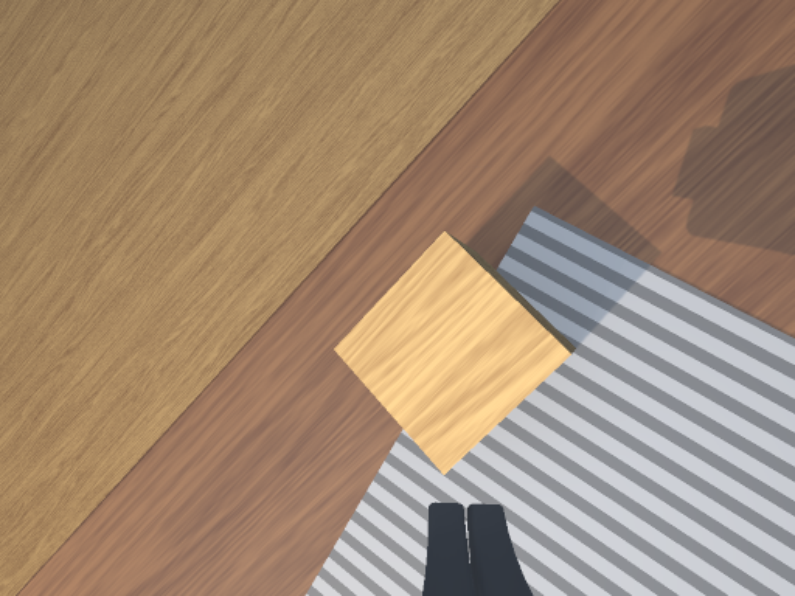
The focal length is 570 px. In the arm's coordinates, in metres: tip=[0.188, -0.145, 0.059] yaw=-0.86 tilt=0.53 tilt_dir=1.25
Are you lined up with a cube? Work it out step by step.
Cube: pixel (452, 349)
Going straight down, the gripper lands at: (528, 420)
Gap right in the image ≈ -0.018 m
Gap up in the image ≈ 0.029 m
Image right, in the arm's axes = (cos(yaw), sin(yaw)) = (cos(-0.86), sin(-0.86)) = (0.652, -0.758)
Image up, in the arm's axes = (-sin(yaw), cos(yaw)) = (0.758, 0.652)
Move = gap right × image right + gap up × image up = -0.018 × (0.652, -0.758) + 0.029 × (0.758, 0.652) = (0.010, 0.033) m
Target = tip + move = (0.188, -0.145) + (0.010, 0.033) = (0.198, -0.112) m
Length of the move = √(0.010² + 0.033²) = 0.034 m
Lined up (within 0.02 m)? 0.034 ≥ 0.02, so no
